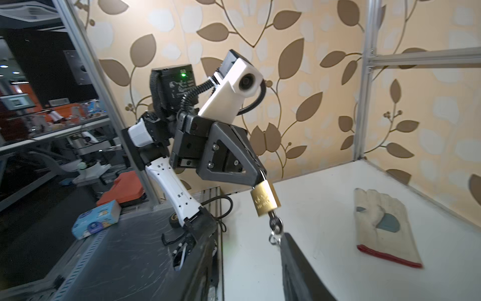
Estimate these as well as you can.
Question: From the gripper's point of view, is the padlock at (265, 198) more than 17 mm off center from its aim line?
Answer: yes

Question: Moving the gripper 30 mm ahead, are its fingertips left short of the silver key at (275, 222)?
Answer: yes

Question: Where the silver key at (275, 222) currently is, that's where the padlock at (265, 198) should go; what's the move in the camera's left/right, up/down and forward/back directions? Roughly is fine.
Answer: right by 7 mm, down by 18 mm and back by 6 mm

